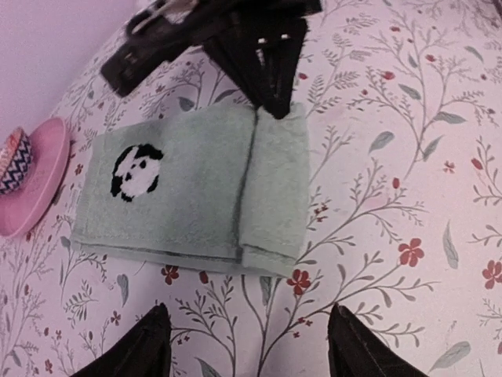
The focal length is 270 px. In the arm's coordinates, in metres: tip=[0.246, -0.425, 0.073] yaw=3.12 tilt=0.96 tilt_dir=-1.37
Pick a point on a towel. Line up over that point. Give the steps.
Towel: pixel (178, 186)
Going straight down, the gripper lands at: (283, 316)
Offset right in the image ~ -0.074 m
Offset up in the image ~ 0.094 m
Image right, in the arm's axes = (cos(yaw), sin(yaw)) = (cos(3.12), sin(3.12)) = (-1.000, 0.022)
Image up, in the arm's axes = (-sin(yaw), cos(yaw)) = (-0.022, -1.000)
Move = offset right * image right + offset up * image up = -0.074 * (-1.000, 0.022) + 0.094 * (-0.022, -1.000) = (0.072, -0.096) m
Target = tip + move = (0.246, -0.425) + (0.072, -0.096) = (0.318, -0.521) m
Length of the move = sqrt(0.072**2 + (-0.096)**2) = 0.120 m
Lined up before the move (within 0.02 m)? 0.120 >= 0.02, so no
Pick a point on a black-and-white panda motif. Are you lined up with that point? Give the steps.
Black-and-white panda motif: pixel (136, 169)
Going straight down, the gripper lands at: (283, 316)
Offset right in the image ~ -0.120 m
Offset up in the image ~ 0.117 m
Image right, in the arm's axes = (cos(yaw), sin(yaw)) = (cos(3.12), sin(3.12)) = (-1.000, 0.022)
Image up, in the arm's axes = (-sin(yaw), cos(yaw)) = (-0.022, -1.000)
Move = offset right * image right + offset up * image up = -0.120 * (-1.000, 0.022) + 0.117 * (-0.022, -1.000) = (0.117, -0.120) m
Target = tip + move = (0.246, -0.425) + (0.117, -0.120) = (0.363, -0.545) m
Length of the move = sqrt(0.117**2 + (-0.120)**2) = 0.168 m
Lined up (within 0.02 m)? 0.168 >= 0.02, so no
